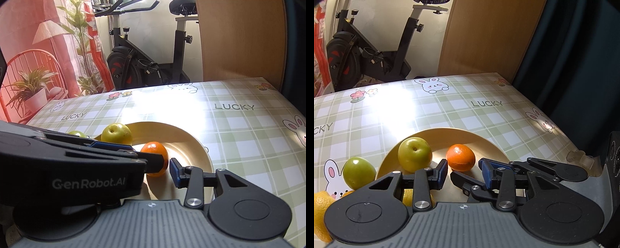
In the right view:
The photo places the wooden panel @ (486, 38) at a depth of 429 millimetres.
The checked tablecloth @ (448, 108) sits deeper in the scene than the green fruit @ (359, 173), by 172 millimetres.
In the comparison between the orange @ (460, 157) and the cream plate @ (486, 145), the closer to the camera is the orange.
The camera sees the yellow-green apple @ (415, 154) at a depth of 158 millimetres.
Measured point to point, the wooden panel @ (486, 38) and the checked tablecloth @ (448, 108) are 328 millimetres apart.
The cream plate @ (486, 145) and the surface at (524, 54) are 441 millimetres apart.
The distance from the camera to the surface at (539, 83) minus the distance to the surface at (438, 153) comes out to 257 millimetres.
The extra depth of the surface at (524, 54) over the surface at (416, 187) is 388 millimetres.
